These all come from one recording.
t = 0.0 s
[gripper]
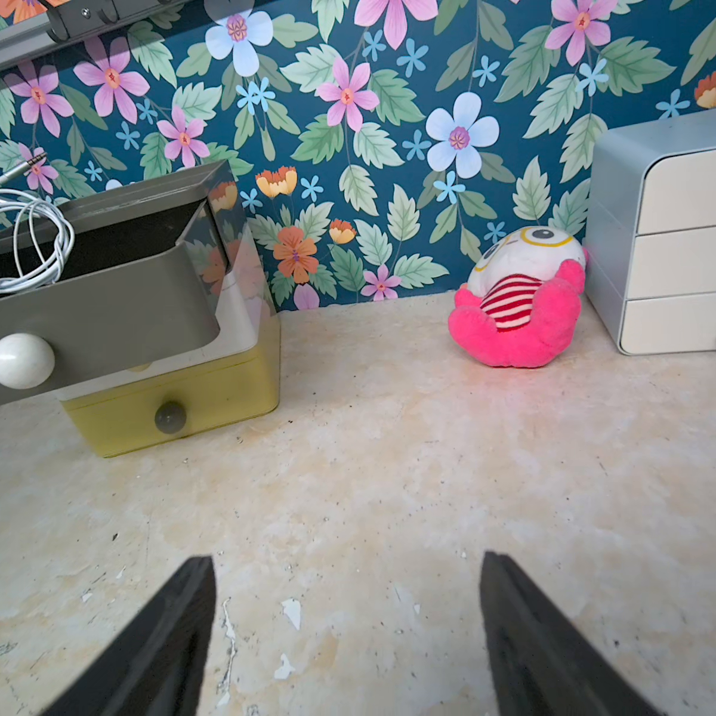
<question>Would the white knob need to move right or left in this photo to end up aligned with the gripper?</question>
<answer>Right</answer>
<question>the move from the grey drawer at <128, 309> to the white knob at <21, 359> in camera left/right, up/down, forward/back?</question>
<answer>Left by 5 centimetres; down by 3 centimetres; back by 2 centimetres</answer>
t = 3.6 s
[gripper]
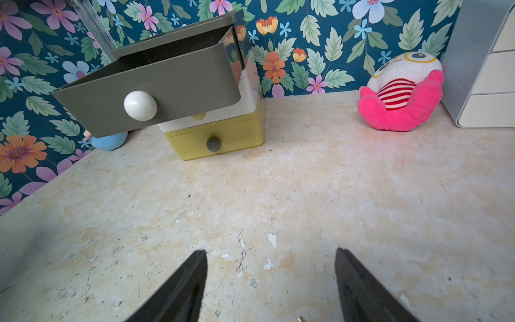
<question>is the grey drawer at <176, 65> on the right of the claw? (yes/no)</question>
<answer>No</answer>
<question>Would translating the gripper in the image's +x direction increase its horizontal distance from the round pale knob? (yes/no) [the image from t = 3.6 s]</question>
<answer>Yes</answer>
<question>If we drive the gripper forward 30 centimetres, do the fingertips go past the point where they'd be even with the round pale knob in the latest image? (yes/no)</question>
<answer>Yes</answer>
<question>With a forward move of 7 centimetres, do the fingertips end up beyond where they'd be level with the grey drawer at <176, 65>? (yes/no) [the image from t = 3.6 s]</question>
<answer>No</answer>
